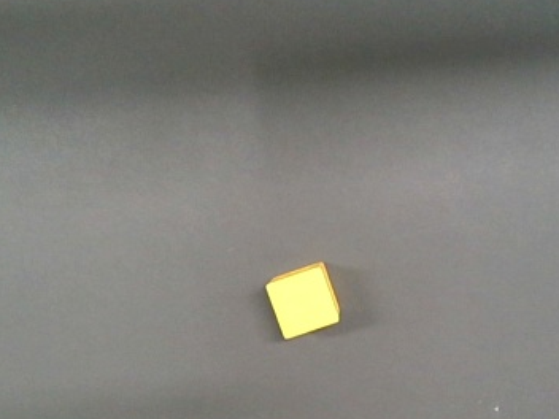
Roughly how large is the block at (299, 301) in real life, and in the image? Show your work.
Actual size ≈ 5.2 cm
Endpoints: (273, 310), (332, 291)
Apparent size = √((332 − 273)² + (310 − 291)²) = 62 px
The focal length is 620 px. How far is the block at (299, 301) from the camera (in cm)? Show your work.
Depth = focal length × actual size ÷ apparent size = 620 × 5.2 ÷ 62 = 52.0 cm
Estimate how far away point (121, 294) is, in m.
0.57
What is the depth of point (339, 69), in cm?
54.7
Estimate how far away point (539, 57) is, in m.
0.54
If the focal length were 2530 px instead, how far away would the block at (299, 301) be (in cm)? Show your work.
Depth = focal length × actual size ÷ apparent size = 2530 × 5.2 ÷ 62 = 212.2 cm
